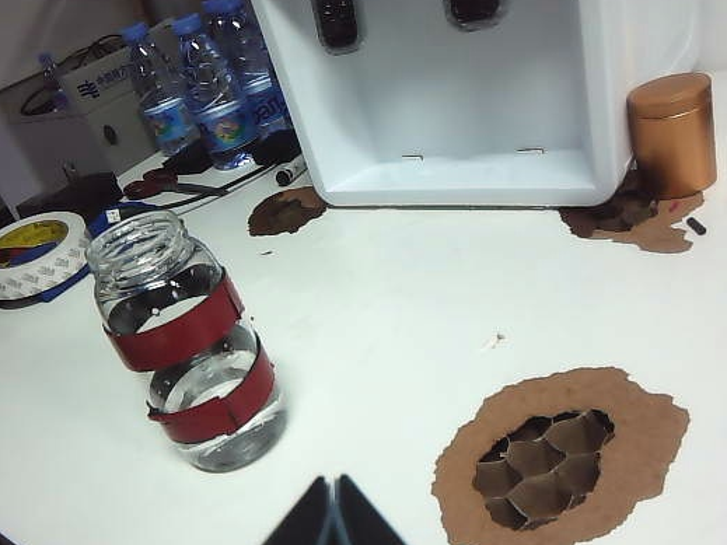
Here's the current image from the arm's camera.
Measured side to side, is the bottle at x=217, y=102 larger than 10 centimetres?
no
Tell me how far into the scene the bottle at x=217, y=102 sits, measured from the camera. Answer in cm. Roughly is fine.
72
